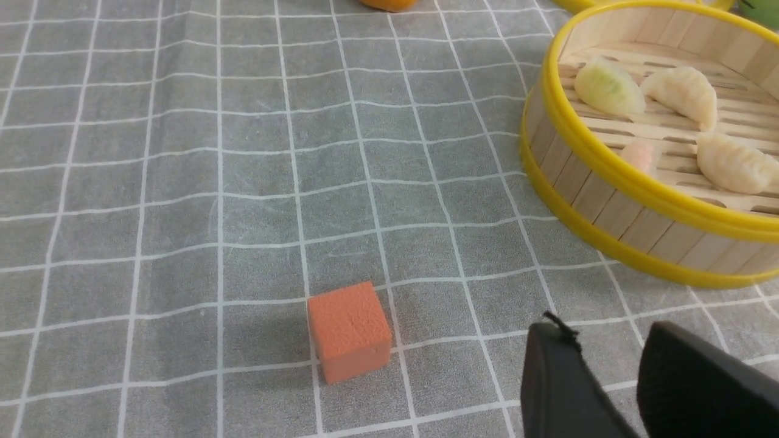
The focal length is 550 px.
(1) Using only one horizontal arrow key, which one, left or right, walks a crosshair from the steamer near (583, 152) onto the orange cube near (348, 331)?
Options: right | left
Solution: left
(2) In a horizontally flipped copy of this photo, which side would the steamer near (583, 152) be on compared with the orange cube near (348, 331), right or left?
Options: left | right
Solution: left
